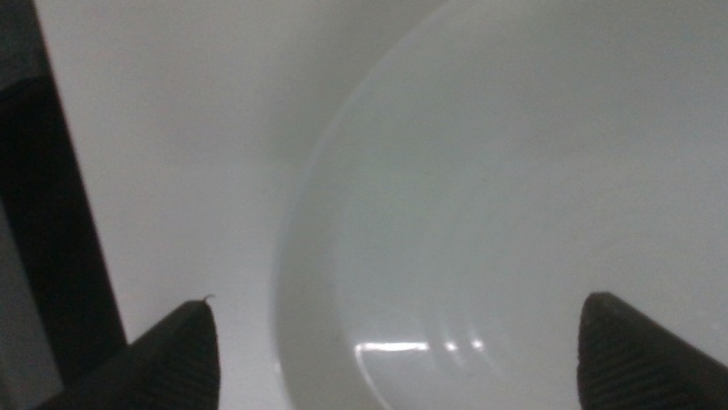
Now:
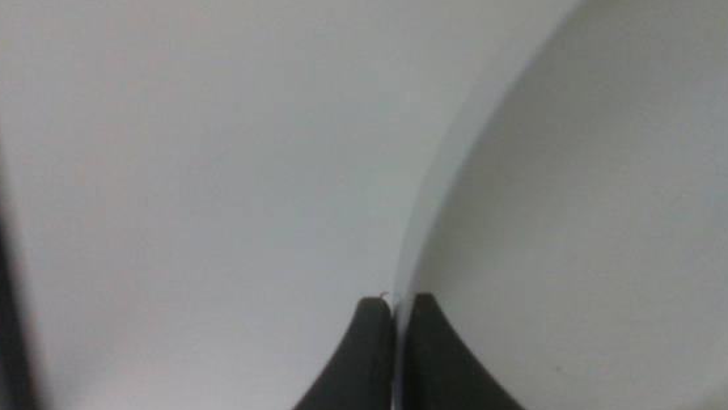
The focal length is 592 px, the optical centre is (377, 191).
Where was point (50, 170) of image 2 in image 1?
[142, 78]
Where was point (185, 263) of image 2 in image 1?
[347, 236]
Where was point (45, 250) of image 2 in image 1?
[128, 204]
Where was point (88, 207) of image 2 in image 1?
[202, 142]
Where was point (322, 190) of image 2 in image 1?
[581, 137]
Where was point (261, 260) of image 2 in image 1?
[462, 236]
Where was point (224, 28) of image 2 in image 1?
out of view
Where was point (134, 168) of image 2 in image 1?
[283, 83]
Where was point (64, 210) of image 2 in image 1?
[163, 143]
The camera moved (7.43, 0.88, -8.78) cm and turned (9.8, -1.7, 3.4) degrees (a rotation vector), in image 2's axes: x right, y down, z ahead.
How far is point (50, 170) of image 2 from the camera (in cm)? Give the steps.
Match in image 1: (142, 78)
Lens distortion: small
Corrected for the turn = (142, 78) rotated by (-9.8, 1.7, -3.4) degrees = (162, 194)
Parallax in x = 162 − 50 = 112 px
Pixels from centre = 162 − 377 = -215 px
Depth = (focal length × move right − pixels from centre × move ahead) ÷ parallax = (592 × 7.43 − (-215) × (-8.78)) ÷ 112 = (4398.56 − 1887.7) ÷ 112 = 2510.86 ÷ 112 = 22.4 cm
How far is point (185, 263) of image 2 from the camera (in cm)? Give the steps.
Match in image 1: (347, 236)
Lens distortion: small
Corrected for the turn = (347, 236) rotated by (-9.8, 1.7, -3.4) degrees = (370, 341)
Parallax in x = 370 − 185 = 185 px
Pixels from centre = 370 − 377 = -7 px
Depth = (focal length × move right − pixels from centre × move ahead) ÷ parallax = (592 × 7.43 − (-7) × (-8.78)) ÷ 185 = (4398.56 − 61.46) ÷ 185 = 4337.1 ÷ 185 = 23.4 cm
